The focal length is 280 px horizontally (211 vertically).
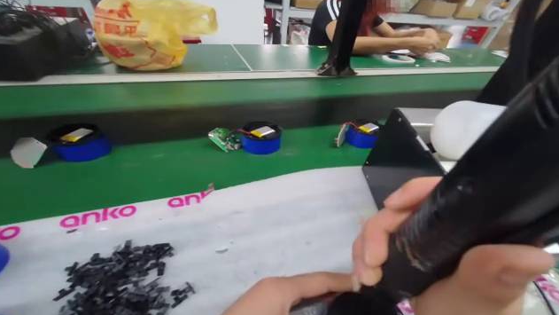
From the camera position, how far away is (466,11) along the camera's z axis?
81.04 inches

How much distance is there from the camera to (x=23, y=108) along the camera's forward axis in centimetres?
53.5

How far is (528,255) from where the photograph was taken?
75 millimetres

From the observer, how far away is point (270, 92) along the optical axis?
0.69 meters

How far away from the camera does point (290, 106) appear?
69.9 centimetres

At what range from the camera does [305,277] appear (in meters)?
0.20

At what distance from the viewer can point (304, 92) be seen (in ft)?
2.32

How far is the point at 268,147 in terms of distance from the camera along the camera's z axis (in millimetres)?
427

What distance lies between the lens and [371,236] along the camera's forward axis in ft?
0.47
